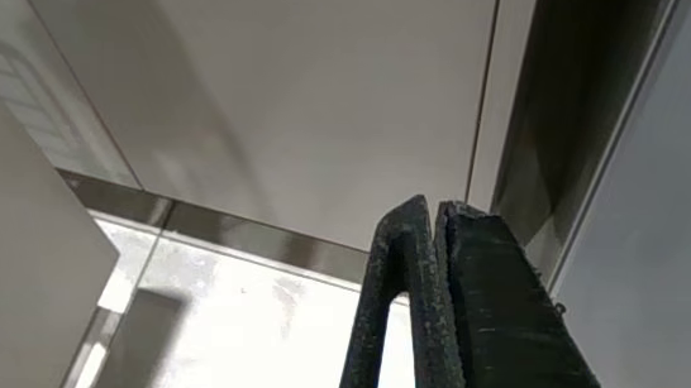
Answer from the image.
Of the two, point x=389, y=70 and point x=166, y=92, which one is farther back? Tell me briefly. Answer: Point x=166, y=92, by depth.
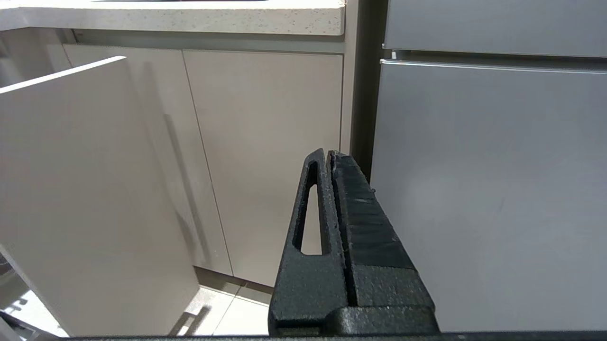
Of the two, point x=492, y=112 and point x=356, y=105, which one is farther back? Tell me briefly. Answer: Point x=356, y=105, by depth.
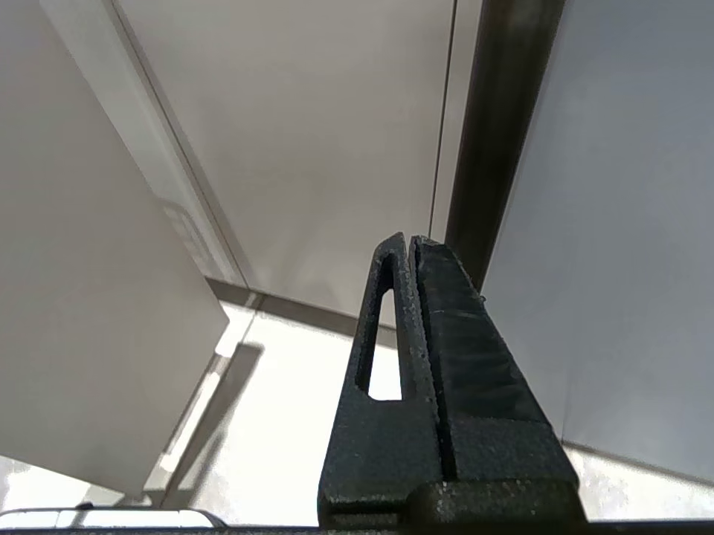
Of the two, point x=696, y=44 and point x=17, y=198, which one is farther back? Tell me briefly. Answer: Point x=17, y=198, by depth.
